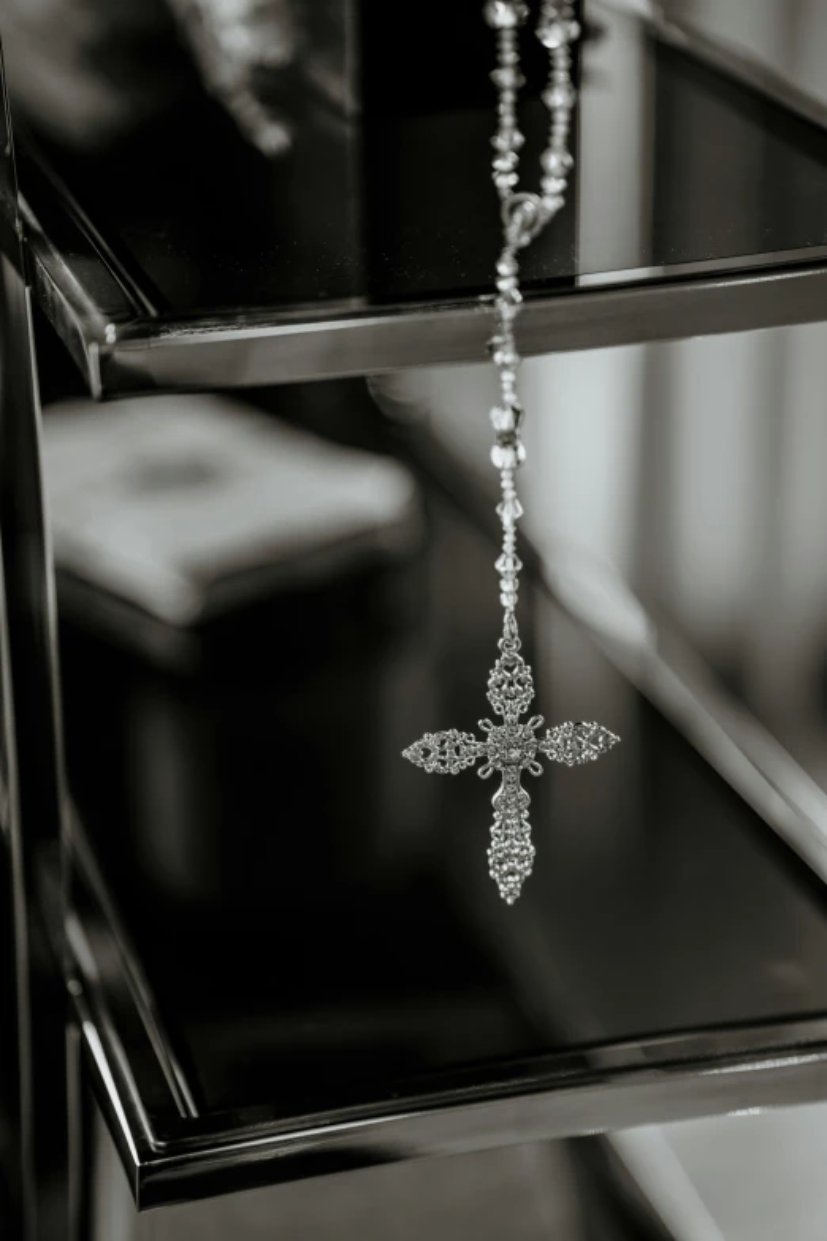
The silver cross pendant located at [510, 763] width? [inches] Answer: 1.7
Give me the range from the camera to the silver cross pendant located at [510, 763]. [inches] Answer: 19.1
